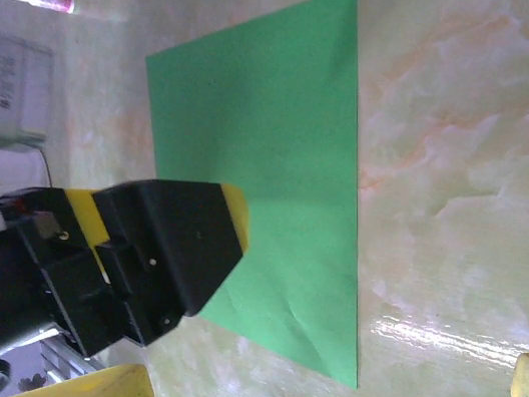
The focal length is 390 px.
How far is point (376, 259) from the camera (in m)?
0.185
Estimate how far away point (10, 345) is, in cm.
15.7
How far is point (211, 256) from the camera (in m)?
0.171
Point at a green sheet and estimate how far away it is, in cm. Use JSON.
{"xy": [254, 102], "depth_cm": 22.3}
